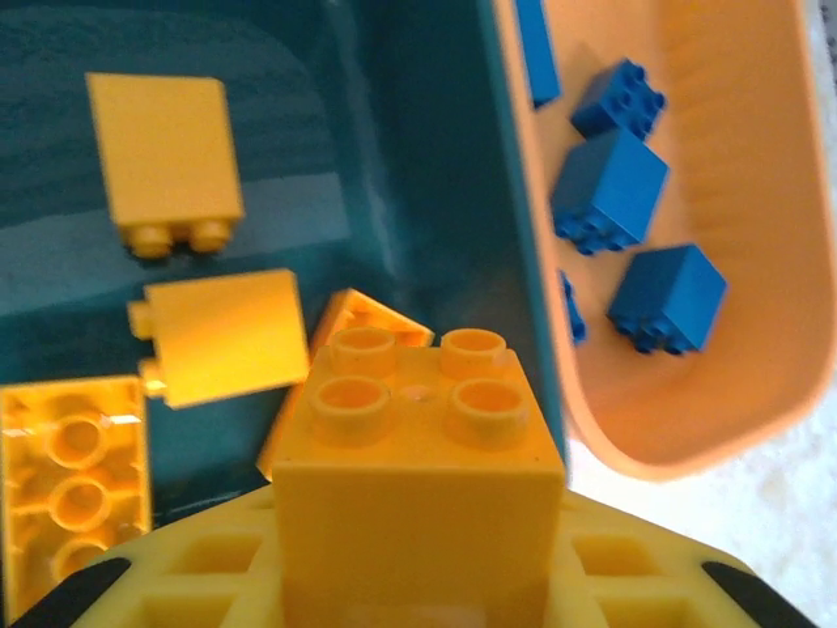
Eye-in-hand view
Q1. The yellow brick located at column 164, row 134 width?
A1. Approximately 1.3 inches.

Q2. Tell me the width of the blue brick located at column 670, row 295 in the real world.
A2. Approximately 1.7 inches.

Q3. The blue brick located at column 670, row 295 vs the yellow brick located at column 164, row 134, which is nearer the lens?
A3. The yellow brick.

Q4. If you measured straight from the blue brick located at column 670, row 295 to the yellow brick located at column 164, row 134 with a ruler, what would you get?
A4. Approximately 7.9 inches.

